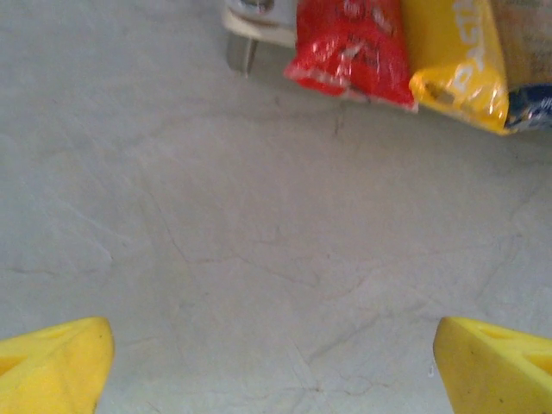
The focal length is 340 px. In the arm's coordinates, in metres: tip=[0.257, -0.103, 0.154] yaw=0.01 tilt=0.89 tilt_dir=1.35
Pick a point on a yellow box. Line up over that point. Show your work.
Yellow box: at (453, 60)
Spot straight below the gripper: (214, 345)
Gap right in the picture ≈ 0.124 m
Gap up in the picture ≈ 0.161 m
Picture right, in the arm's axes = (cos(yaw), sin(yaw)) = (cos(0.01), sin(0.01)) = (1.000, 0.010)
Picture up, in the arm's axes = (-sin(yaw), cos(yaw)) = (-0.010, 1.000)
Move = gap right × picture right + gap up × picture up = 0.124 × (1.000, 0.010) + 0.161 × (-0.010, 1.000) = (0.122, 0.162) m
Goal = tip + move = (0.257, -0.103) + (0.122, 0.162) = (0.379, 0.059) m
Length of the move = √(0.122² + 0.162²) = 0.203 m
Already lined up (within 0.02 m)? 0.203 ≥ 0.02, so no
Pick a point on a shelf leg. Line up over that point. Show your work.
Shelf leg: at (246, 44)
Spot straight below the gripper: (214, 345)
Gap right in the picture ≈ 0.007 m
Gap up in the picture ≈ 0.221 m
Picture right, in the arm's axes = (cos(yaw), sin(yaw)) = (cos(0.01), sin(0.01)) = (1.000, 0.010)
Picture up, in the arm's axes = (-sin(yaw), cos(yaw)) = (-0.010, 1.000)
Move = gap right × picture right + gap up × picture up = 0.007 × (1.000, 0.010) + 0.221 × (-0.010, 1.000) = (0.005, 0.221) m
Goal = tip + move = (0.257, -0.103) + (0.005, 0.221) = (0.262, 0.118) m
Length of the move = √(0.005² + 0.221²) = 0.221 m
Already lined up (within 0.02 m)? 0.221 ≥ 0.02, so no
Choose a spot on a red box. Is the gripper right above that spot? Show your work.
Red box: at (349, 44)
Spot straight below the gripper: (214, 345)
Gap right in the picture ≈ 0.058 m
Gap up in the picture ≈ 0.163 m
Picture right, in the arm's axes = (cos(yaw), sin(yaw)) = (cos(0.01), sin(0.01)) = (1.000, 0.010)
Picture up, in the arm's axes = (-sin(yaw), cos(yaw)) = (-0.010, 1.000)
Move = gap right × picture right + gap up × picture up = 0.058 × (1.000, 0.010) + 0.163 × (-0.010, 1.000) = (0.056, 0.164) m
Goal = tip + move = (0.257, -0.103) + (0.056, 0.164) = (0.313, 0.061) m
Length of the move = √(0.056² + 0.164²) = 0.173 m
Lined up (within 0.02 m)? 0.173 ≥ 0.02, so no
